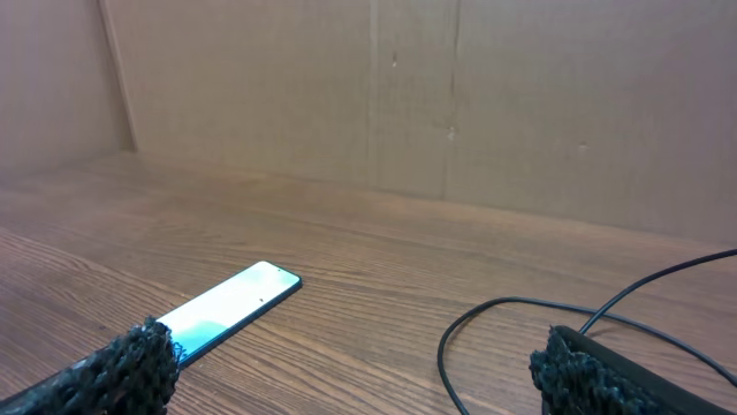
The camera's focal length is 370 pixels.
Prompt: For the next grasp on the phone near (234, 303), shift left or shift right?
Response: left

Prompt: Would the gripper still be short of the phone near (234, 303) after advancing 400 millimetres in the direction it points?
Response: no

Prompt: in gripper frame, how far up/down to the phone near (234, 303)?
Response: 189 millimetres down

